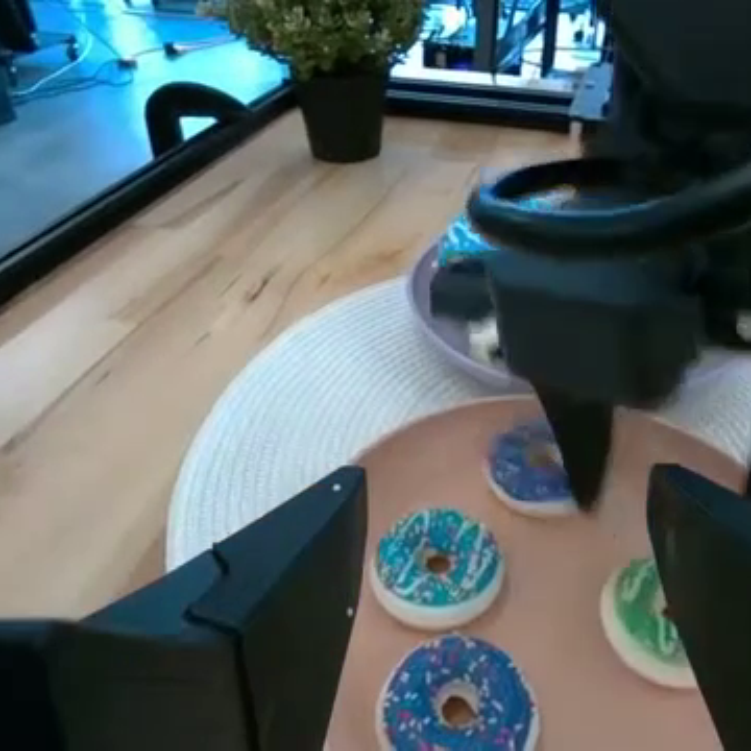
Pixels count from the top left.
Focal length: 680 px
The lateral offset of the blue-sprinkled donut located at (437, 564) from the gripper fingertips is 1.6cm left.
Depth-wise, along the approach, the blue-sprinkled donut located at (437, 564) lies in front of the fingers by 11.2cm.
